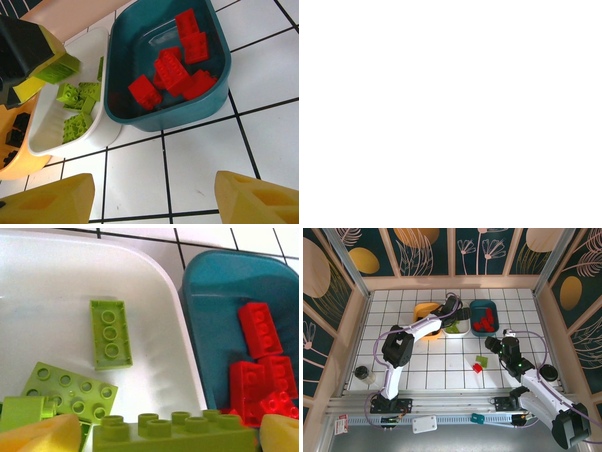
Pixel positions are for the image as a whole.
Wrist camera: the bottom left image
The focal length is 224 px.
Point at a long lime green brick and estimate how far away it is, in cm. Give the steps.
Position in the image: (176, 444)
Opposite edges: (93, 443), (257, 443)
Size in the image = 257 - 93 = 164 px
Physical size ≈ 6.3 cm
Distance = focal length * physical size / size in the image = 224 * 6.3 / 164 = 8.6 cm
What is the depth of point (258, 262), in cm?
23.7
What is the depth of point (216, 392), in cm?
23.4
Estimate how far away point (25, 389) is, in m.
0.15
